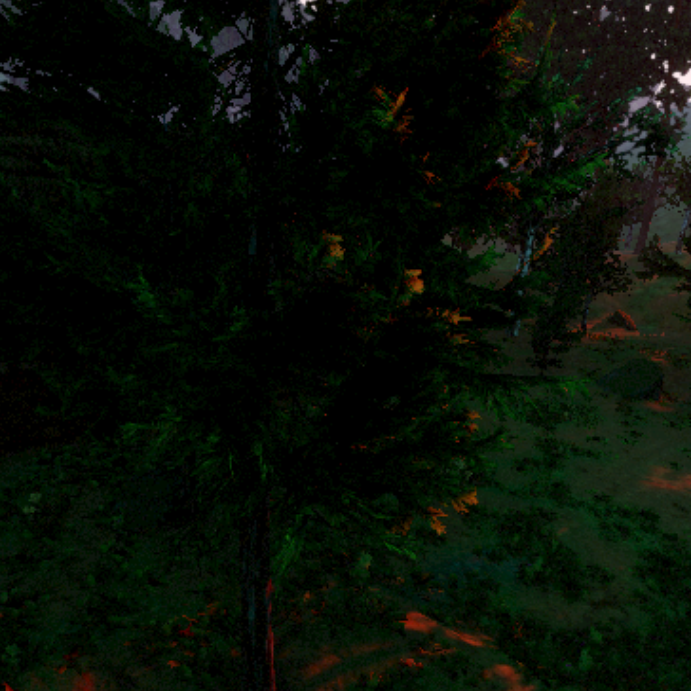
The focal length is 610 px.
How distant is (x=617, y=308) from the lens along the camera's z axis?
149 feet

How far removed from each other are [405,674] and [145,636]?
400 centimetres

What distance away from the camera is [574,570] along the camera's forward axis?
40.7 feet

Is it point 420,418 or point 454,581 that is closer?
point 420,418

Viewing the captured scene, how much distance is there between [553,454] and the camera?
62.6 feet

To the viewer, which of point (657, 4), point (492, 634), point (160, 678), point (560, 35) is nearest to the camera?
point (160, 678)

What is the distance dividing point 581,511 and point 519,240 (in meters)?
33.0

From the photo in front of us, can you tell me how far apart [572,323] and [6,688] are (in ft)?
127

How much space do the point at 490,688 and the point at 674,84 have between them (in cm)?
6811

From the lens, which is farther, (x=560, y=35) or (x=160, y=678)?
(x=560, y=35)

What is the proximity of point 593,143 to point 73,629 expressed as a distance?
65795 mm

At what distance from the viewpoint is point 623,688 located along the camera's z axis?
28.2 feet

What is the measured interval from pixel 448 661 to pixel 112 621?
5337 millimetres

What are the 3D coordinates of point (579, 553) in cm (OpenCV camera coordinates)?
(546, 486, 1313)

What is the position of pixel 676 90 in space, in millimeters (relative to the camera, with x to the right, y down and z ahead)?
(29635, -22041, 56253)

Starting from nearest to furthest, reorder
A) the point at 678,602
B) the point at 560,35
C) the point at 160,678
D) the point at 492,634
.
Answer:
the point at 160,678 < the point at 492,634 < the point at 678,602 < the point at 560,35

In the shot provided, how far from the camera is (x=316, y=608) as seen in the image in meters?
9.41

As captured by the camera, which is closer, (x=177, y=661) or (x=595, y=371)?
(x=177, y=661)

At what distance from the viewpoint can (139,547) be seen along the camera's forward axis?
1135 cm

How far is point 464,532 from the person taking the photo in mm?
13696

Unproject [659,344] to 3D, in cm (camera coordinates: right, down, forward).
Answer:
(1992, 15, 3746)

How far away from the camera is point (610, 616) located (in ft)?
36.0

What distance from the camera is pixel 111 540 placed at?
459 inches
